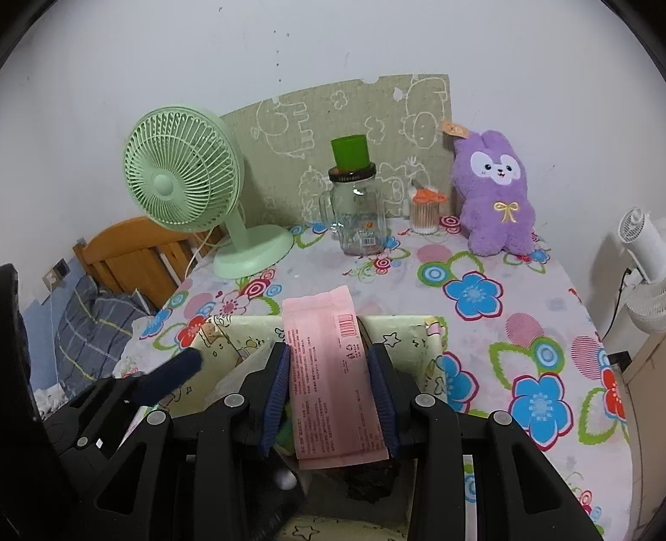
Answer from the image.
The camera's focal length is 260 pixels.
**Question:** is point <414, 272> more distant from the lens than point <441, 184>
Format: JSON
**Answer:** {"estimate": false}

**Question:** is point <437, 308> more distant from the lens than point <172, 384>
Format: JSON
**Answer:** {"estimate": true}

**Question:** is point <276, 394> more distant from the lens than point <155, 211>
Format: JSON
**Answer:** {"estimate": false}

